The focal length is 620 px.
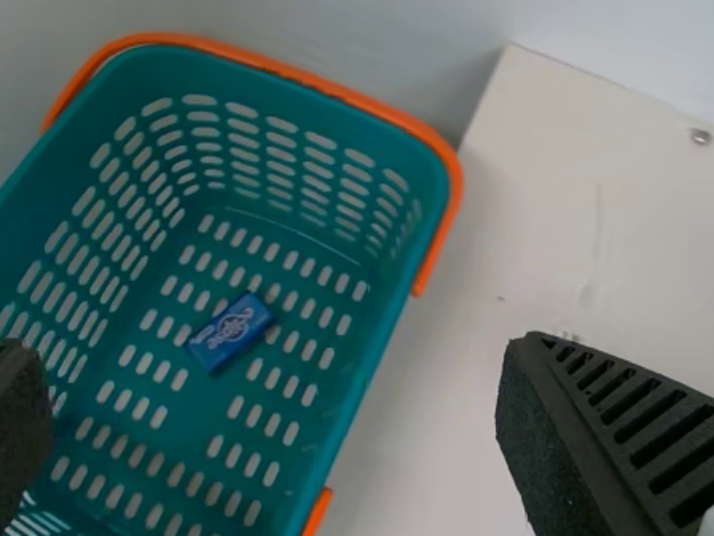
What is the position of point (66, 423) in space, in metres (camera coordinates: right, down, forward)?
(-0.251, 0.134, 0.513)

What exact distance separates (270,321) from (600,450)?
0.475 meters

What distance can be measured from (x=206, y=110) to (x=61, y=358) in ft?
0.757

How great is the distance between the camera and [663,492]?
0.257 feet

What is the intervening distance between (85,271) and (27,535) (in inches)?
7.71

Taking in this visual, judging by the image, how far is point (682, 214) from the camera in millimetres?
476

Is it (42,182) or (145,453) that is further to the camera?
(145,453)

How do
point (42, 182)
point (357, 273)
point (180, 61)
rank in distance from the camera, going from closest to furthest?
point (42, 182) < point (180, 61) < point (357, 273)

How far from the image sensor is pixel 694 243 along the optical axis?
1.534 ft

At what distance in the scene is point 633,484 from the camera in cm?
7.9

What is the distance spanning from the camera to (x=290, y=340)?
1.855 ft

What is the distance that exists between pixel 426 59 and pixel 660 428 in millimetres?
528

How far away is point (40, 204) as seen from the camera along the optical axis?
0.409 meters

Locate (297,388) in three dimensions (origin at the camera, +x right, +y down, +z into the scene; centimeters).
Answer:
(-5.4, 10.7, 54.8)

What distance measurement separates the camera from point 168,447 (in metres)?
0.516

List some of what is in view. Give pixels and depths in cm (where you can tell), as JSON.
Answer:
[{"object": "basket", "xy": [305, 445]}, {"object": "blue box", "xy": [233, 331], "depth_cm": 54.0}]

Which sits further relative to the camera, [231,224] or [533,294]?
[231,224]

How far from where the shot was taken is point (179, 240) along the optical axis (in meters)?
0.587
